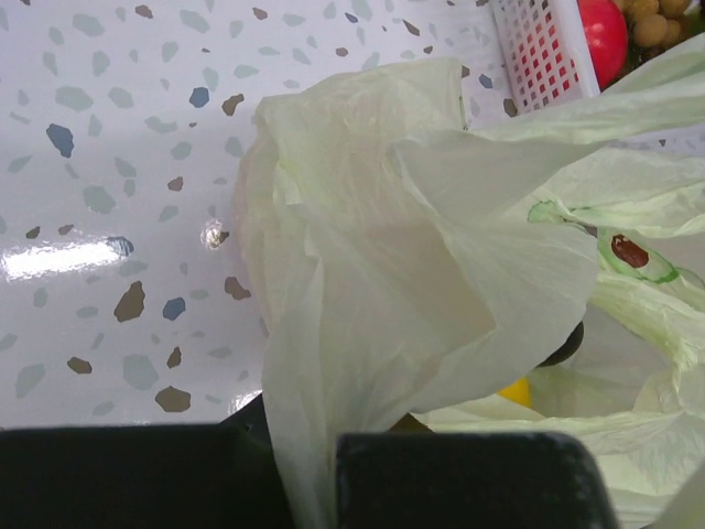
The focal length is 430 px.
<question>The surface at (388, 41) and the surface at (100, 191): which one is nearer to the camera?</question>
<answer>The surface at (100, 191).</answer>
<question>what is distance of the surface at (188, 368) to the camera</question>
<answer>27.5 cm.</answer>
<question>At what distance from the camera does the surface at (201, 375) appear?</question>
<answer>27.7 cm.</answer>
